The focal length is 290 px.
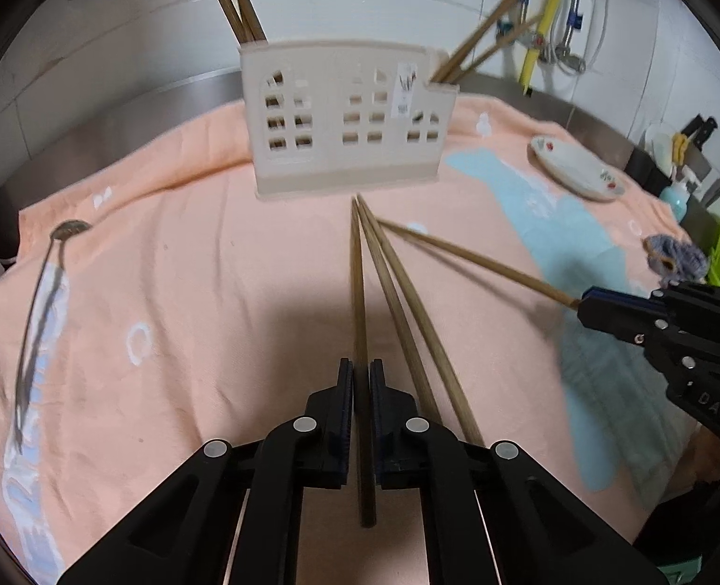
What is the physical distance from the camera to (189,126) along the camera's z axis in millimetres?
234

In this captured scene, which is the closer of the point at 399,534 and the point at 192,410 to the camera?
the point at 399,534

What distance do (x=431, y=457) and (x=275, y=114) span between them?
23.4cm

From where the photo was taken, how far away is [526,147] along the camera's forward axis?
1.246ft

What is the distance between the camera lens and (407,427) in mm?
76

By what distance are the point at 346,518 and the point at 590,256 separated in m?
0.32

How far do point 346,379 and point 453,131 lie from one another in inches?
16.00

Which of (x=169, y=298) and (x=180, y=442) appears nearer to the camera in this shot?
(x=180, y=442)

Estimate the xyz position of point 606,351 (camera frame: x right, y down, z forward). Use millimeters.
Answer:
(194, 46, 163)

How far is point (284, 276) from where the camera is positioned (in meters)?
0.19

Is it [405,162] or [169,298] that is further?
[405,162]

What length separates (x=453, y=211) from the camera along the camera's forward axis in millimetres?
252

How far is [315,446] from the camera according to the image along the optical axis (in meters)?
0.07

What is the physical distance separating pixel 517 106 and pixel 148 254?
56.5cm

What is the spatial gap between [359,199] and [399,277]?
95 millimetres

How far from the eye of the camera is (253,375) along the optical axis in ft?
0.47

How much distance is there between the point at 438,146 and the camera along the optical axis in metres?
0.26

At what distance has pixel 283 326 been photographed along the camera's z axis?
6.44 inches

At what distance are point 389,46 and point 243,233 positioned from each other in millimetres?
187

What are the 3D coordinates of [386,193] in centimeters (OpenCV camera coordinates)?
(2.5, -9.3, 26.1)

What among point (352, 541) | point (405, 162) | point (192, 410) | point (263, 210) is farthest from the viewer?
point (405, 162)

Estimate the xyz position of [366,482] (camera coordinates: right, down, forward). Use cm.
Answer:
(0.3, 8.2, 10.6)

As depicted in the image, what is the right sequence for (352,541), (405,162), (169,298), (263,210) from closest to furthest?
(352,541)
(169,298)
(263,210)
(405,162)
